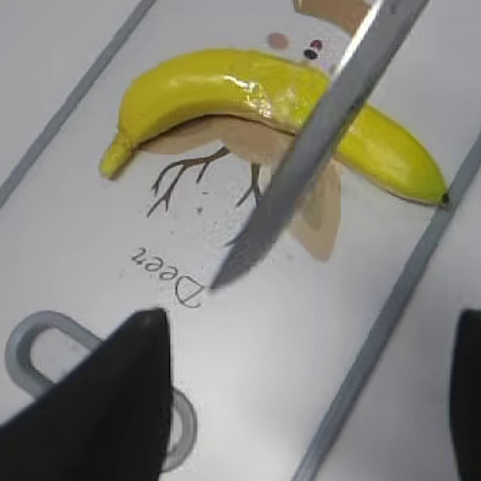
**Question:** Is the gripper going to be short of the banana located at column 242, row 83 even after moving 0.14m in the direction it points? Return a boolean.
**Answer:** True

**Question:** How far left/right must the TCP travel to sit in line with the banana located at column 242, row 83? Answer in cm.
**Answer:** left 3.3

